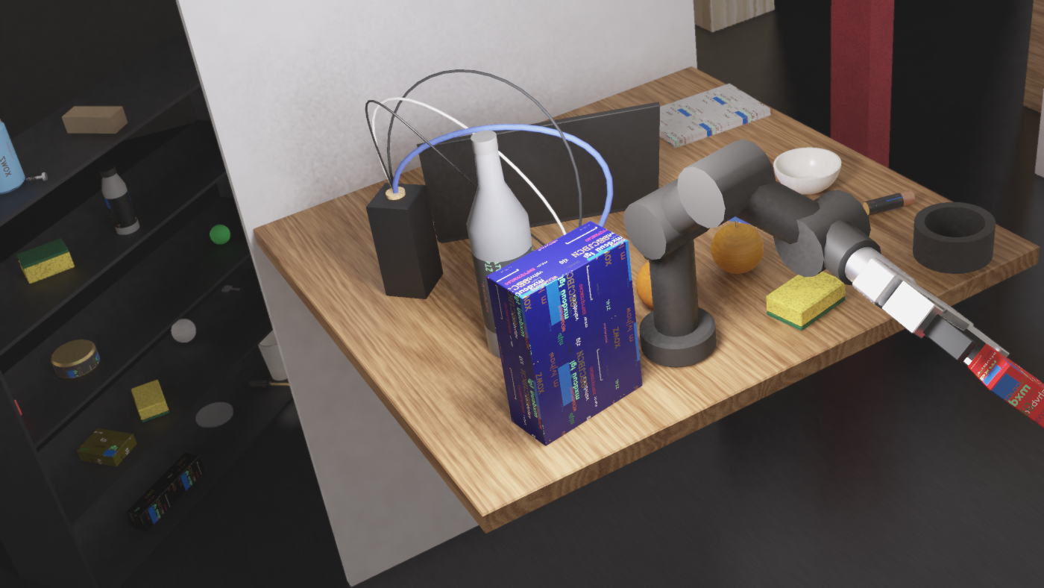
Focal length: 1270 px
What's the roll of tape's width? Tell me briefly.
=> Something like 10 centimeters.
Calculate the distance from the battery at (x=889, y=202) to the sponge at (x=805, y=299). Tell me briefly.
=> About 28 centimeters.
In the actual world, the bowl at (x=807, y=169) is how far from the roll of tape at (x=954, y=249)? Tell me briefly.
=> Looks like 32 centimeters.
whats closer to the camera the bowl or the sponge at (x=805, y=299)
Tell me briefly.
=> Should be the sponge.
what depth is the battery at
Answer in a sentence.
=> The camera is 179 centimeters from the battery.
